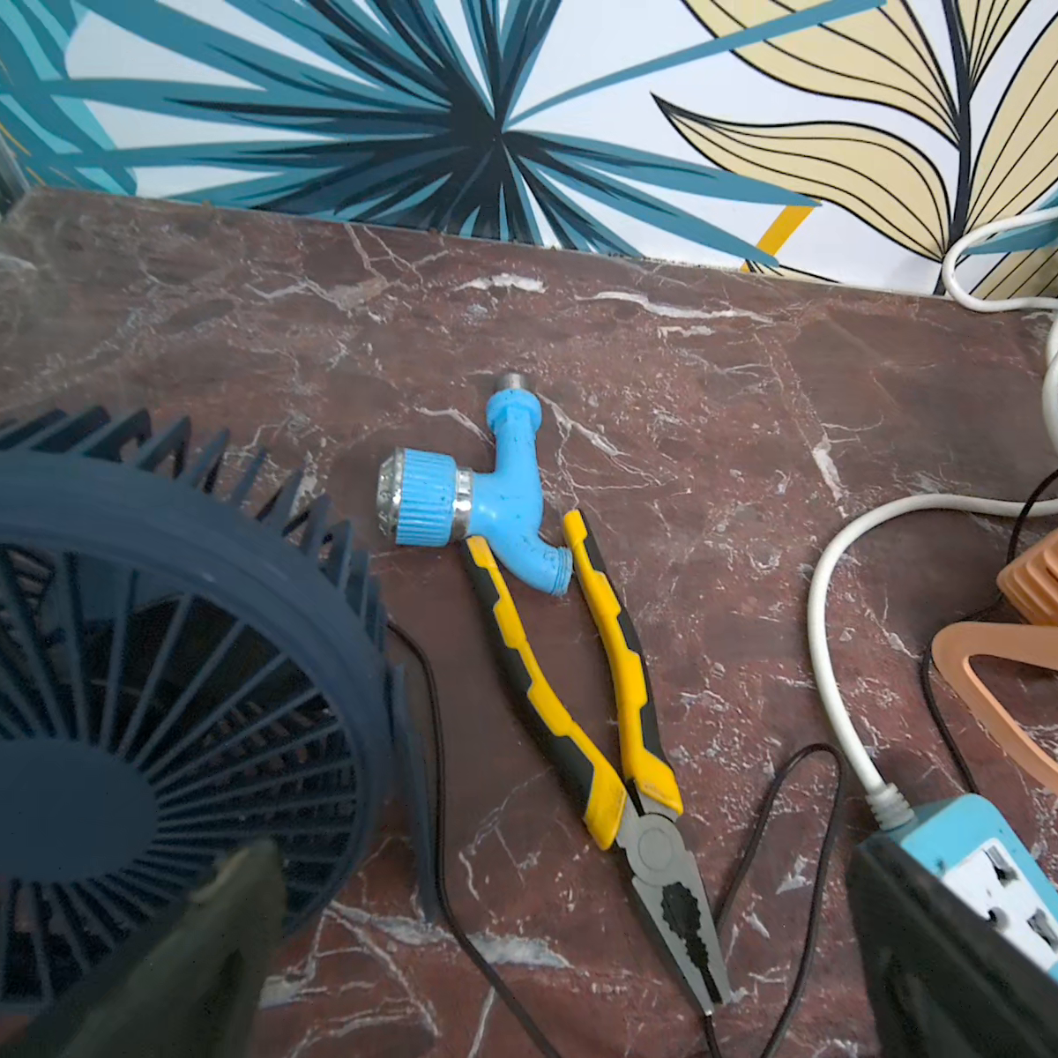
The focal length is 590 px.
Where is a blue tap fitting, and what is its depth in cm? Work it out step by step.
Position in the image: (436, 501)
Endpoints: (378, 516), (539, 483)
Apparent size = sqrt((539 - 378)^2 + (516 - 483)^2) = 164 px
True size: about 7.0 cm
Distance from the camera = focal length * true size / apparent size = 590 * 7.0 / 164 = 25.2 cm
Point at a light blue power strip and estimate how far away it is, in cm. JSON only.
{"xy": [960, 839], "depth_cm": 20.4}
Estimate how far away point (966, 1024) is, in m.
0.07
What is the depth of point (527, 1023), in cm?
18.5
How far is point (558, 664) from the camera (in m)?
0.25
